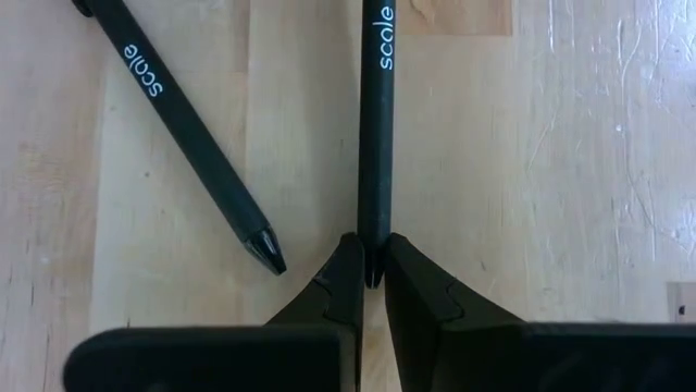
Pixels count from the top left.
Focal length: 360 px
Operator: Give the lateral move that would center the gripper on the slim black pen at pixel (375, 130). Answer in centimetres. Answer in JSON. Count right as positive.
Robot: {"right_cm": -0.3}
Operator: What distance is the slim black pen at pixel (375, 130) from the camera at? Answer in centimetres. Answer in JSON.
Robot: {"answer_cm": 8.9}
